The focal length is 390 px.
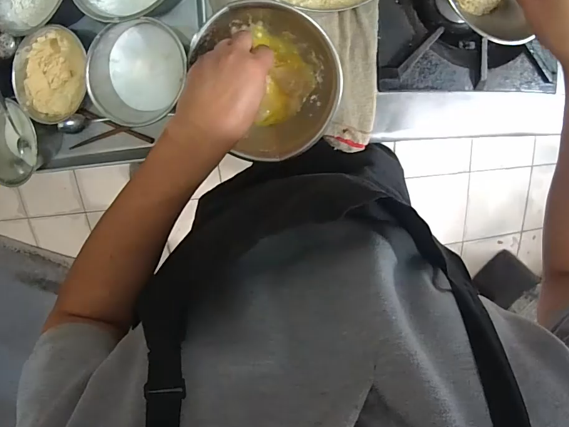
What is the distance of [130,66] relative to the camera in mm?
421

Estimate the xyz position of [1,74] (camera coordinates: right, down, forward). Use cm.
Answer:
(-35.6, -16.6, 36.2)

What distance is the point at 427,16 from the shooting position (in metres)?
0.48

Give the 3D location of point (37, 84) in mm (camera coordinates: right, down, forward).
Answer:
(-315, -157, 395)

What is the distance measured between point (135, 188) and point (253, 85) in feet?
0.48

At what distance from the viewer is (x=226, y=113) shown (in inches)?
13.65

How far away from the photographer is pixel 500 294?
4.734 feet

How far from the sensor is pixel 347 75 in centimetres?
45.7

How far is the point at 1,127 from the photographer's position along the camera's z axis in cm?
44.4

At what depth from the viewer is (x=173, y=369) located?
19.5 centimetres

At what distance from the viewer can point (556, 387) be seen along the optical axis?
0.536ft

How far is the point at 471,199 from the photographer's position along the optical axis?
4.469ft

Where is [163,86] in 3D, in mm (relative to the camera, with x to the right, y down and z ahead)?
(-147, -151, 429)
